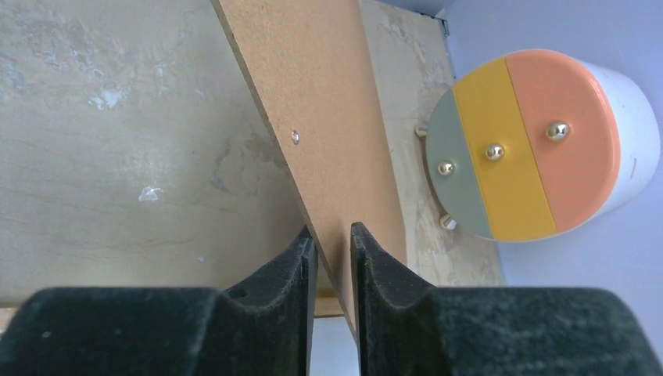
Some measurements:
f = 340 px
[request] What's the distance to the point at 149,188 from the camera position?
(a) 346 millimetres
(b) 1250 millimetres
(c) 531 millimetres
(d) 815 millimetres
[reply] (a) 346 millimetres
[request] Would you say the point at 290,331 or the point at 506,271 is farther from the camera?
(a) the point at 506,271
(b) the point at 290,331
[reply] (a) the point at 506,271
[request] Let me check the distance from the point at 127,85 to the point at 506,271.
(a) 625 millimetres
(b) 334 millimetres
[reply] (a) 625 millimetres
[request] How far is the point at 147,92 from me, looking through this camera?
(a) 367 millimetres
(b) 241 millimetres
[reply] (a) 367 millimetres
